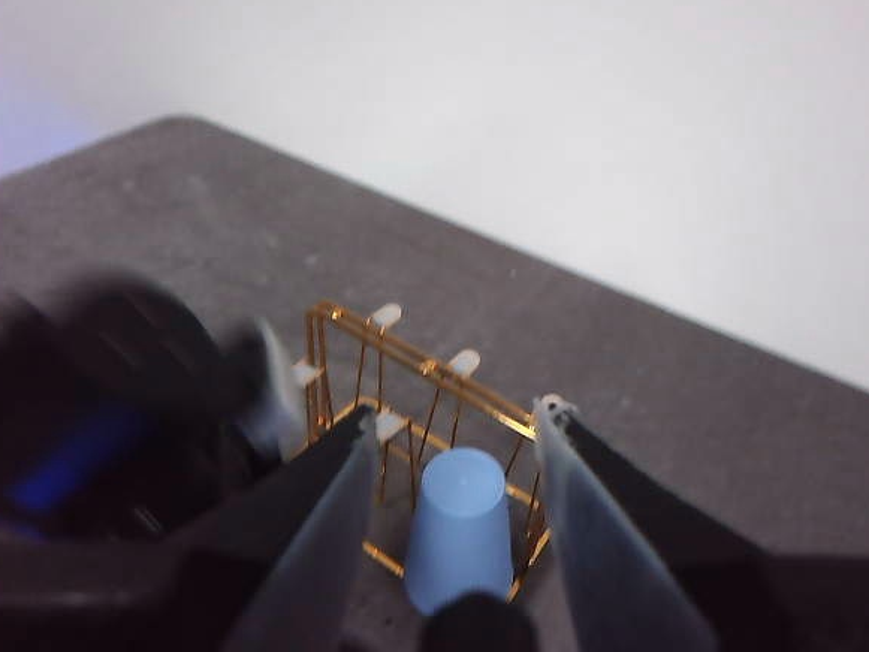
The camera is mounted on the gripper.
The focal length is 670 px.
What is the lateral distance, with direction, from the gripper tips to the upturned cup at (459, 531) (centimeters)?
left: 0.6 centimetres
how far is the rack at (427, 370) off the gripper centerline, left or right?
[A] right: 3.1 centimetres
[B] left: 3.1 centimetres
[B]
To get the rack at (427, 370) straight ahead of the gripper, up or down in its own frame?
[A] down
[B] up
[A]
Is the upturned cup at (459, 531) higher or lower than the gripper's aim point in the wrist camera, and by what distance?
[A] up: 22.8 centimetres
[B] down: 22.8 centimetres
[B]
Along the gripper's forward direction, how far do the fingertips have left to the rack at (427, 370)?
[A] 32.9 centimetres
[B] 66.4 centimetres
[A]
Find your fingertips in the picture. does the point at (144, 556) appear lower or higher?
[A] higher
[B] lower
[B]
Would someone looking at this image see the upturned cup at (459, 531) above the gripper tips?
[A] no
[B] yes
[A]
